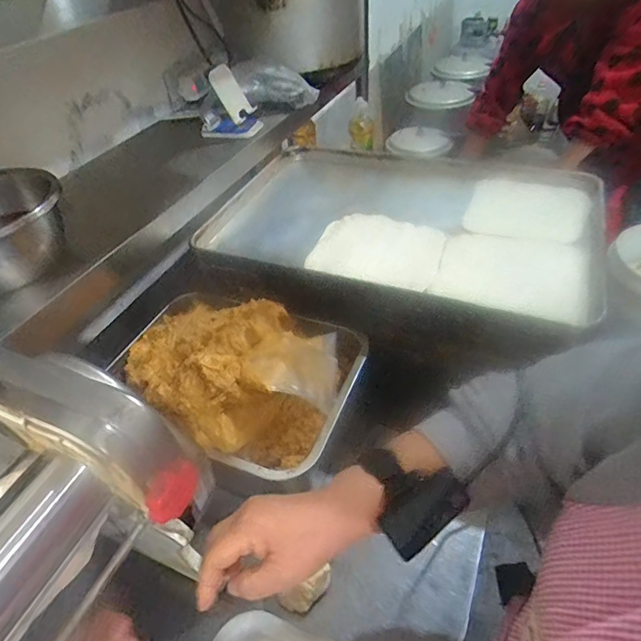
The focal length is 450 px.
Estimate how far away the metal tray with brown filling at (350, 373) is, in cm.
61.9
